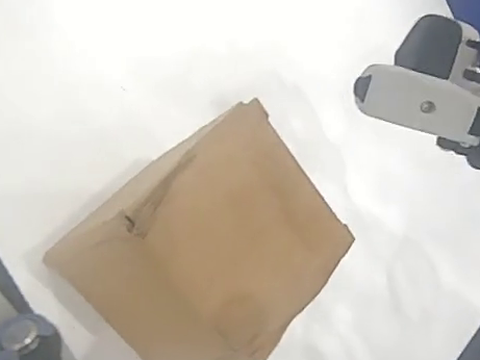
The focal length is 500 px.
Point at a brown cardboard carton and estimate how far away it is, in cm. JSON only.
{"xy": [221, 239], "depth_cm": 18.5}
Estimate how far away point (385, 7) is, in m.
0.490
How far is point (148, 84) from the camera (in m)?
0.283
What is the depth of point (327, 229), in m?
0.224
